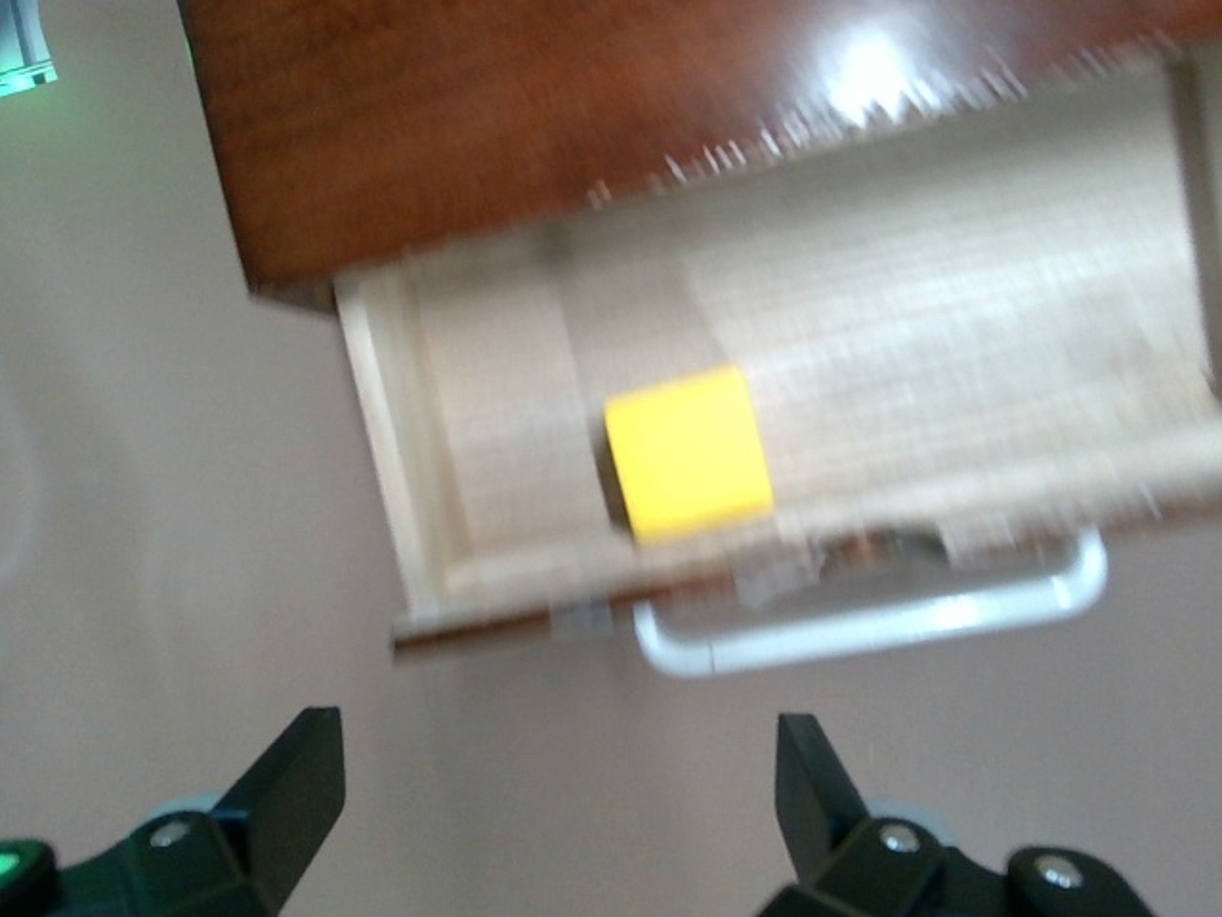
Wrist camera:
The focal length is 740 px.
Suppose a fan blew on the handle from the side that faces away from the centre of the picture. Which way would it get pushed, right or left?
left
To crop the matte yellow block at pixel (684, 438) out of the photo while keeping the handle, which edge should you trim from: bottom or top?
top
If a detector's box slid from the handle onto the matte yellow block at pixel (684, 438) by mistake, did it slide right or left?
left
